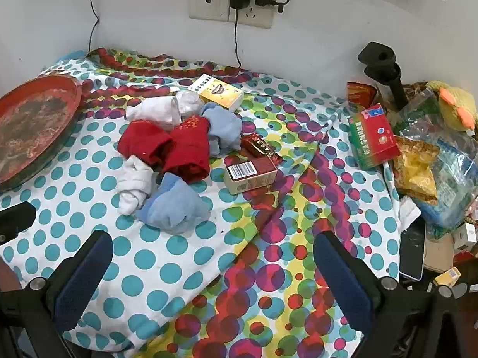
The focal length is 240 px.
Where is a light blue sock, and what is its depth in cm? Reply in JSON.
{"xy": [175, 208], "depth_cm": 24.8}
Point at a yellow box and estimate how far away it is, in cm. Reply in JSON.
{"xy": [210, 88], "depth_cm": 39.6}
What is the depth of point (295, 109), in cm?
42.6
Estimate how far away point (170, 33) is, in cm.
47.4
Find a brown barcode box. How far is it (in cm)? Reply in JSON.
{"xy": [253, 174], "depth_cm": 29.1}
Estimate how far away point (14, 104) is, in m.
0.431
